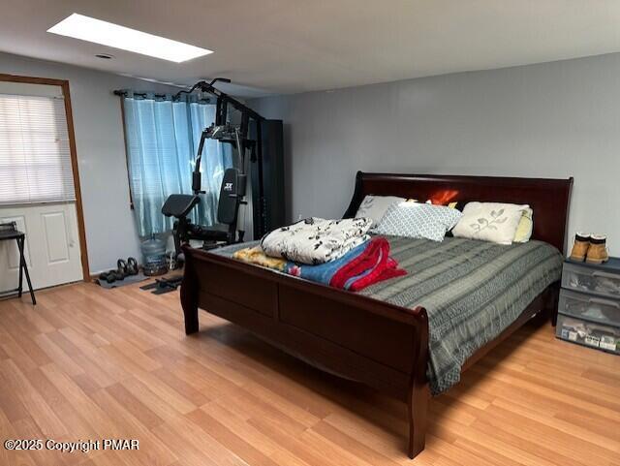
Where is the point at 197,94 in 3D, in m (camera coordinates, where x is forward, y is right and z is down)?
(5.09, -1.39, -1.71)

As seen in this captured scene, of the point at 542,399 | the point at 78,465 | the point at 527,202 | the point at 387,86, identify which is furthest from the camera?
the point at 387,86

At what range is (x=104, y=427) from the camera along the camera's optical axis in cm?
211

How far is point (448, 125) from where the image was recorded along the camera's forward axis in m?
3.86

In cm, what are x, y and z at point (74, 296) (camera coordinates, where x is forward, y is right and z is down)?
(405, -232, 63)

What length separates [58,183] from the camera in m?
4.22

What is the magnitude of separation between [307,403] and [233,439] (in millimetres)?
457

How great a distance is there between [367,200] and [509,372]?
2134 millimetres

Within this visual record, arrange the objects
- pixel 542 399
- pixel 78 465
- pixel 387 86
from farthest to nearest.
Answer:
1. pixel 387 86
2. pixel 542 399
3. pixel 78 465

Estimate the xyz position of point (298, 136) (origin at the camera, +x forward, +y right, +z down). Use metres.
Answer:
(5.19, -0.14, -1.22)

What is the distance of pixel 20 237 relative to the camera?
3.73m

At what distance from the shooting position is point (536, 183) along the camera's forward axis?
3.36m

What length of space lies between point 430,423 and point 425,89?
9.97 feet

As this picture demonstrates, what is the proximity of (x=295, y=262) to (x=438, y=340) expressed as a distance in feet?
3.11

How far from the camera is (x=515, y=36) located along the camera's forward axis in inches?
101

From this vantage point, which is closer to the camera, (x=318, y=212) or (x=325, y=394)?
(x=325, y=394)

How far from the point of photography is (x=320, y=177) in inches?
199

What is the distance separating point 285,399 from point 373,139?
3003 millimetres

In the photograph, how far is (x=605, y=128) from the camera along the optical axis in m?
3.02

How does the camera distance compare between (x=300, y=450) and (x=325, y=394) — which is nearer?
(x=300, y=450)

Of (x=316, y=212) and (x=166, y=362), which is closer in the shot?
(x=166, y=362)

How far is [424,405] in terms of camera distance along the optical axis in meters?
1.87

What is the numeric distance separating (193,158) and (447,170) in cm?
301
